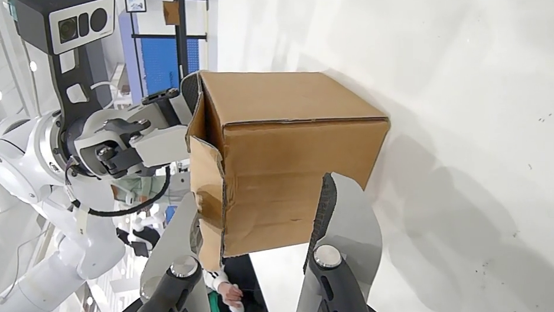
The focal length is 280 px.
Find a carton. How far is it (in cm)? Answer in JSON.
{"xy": [284, 166], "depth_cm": 13.0}
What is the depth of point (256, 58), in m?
0.334
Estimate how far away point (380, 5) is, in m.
0.127
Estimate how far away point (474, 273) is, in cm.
9.9
